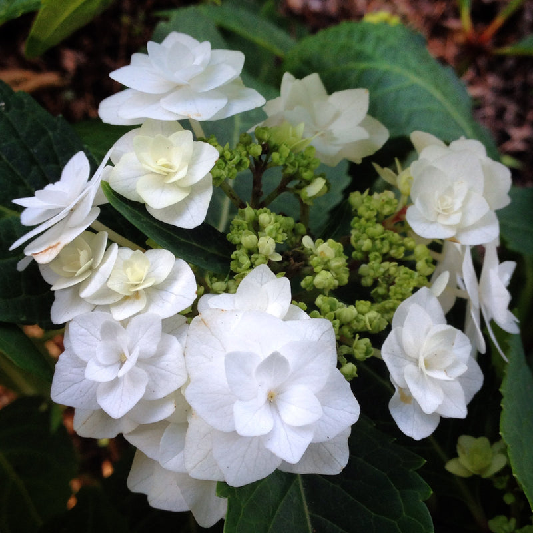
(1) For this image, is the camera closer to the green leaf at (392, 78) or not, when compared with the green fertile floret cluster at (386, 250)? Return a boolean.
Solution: False
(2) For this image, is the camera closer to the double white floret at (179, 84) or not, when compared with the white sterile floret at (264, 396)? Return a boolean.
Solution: False
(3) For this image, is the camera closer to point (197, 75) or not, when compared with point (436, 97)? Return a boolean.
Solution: True
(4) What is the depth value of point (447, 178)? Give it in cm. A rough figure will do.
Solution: About 25 cm
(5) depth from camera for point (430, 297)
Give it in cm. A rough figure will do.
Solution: About 24 cm
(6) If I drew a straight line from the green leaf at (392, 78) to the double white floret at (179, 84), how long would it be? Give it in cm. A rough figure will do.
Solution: About 14 cm
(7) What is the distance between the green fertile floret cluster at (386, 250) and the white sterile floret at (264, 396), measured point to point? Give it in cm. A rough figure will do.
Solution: About 7 cm
